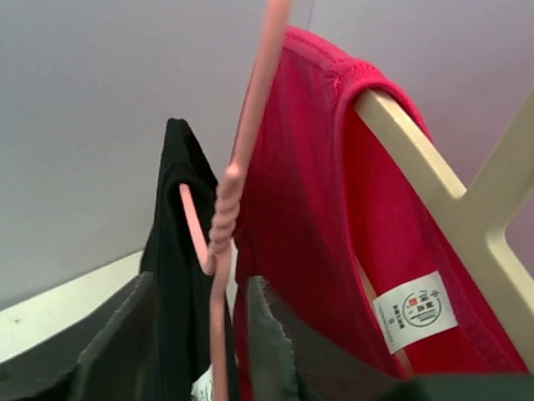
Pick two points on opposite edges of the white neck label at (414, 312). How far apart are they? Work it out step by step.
Actual span: about 2.3 cm
Edge pixels: (404, 284), (424, 337)
Span in pixels = sqrt((424 - 404)^2 + (337 - 284)^2) = 57 px
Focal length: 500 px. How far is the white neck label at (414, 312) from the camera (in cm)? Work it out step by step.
Distance from the camera = focal length * actual span / span in pixels = 500 * 2.3 / 57 = 20.2 cm
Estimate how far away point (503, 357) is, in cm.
17.2
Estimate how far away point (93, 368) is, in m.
0.080
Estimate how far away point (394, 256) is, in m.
0.220
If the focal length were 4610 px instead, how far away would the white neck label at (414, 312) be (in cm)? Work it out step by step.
Distance from the camera = focal length * actual span / span in pixels = 4610 * 2.3 / 57 = 186.0 cm
